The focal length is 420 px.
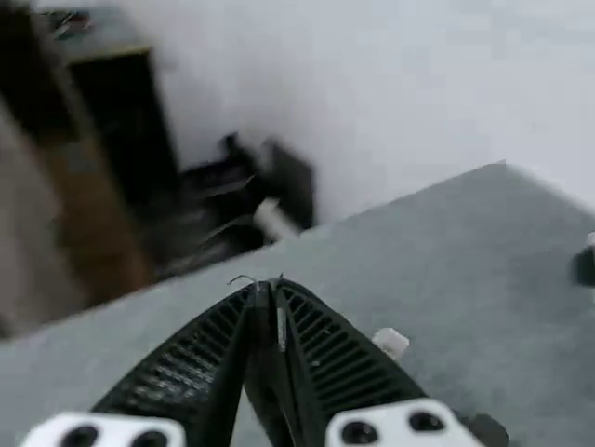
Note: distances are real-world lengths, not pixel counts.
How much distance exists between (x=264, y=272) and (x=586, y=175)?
46.0 centimetres

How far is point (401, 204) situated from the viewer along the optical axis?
0.64 meters

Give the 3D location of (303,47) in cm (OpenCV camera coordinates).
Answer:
(4.4, -43.1, 107.4)

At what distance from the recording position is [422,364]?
0.44m

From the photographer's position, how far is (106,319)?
0.54 metres

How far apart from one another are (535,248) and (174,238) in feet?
4.54

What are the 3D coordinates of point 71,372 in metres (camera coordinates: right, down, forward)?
(-0.247, 0.177, 0.489)

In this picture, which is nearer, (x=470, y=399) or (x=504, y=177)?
(x=470, y=399)

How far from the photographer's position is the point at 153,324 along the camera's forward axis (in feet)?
1.73

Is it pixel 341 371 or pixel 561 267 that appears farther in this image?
pixel 561 267

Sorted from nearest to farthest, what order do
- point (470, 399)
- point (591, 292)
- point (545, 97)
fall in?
point (470, 399) → point (591, 292) → point (545, 97)

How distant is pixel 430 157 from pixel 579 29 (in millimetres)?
342

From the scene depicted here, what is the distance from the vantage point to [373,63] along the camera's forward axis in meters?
0.87

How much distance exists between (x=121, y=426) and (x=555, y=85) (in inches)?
26.36

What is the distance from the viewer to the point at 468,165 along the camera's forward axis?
75.6cm

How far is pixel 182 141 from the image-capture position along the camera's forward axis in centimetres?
202.6

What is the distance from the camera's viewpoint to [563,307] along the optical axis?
472 millimetres

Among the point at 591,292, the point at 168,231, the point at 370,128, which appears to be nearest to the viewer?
the point at 591,292

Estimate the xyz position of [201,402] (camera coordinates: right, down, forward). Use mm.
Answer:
(-17, 36, 83)

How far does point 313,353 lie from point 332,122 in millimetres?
1041

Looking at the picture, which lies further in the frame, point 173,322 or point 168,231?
point 168,231

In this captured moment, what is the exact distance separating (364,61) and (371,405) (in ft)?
2.95

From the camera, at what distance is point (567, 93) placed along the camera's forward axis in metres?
0.56
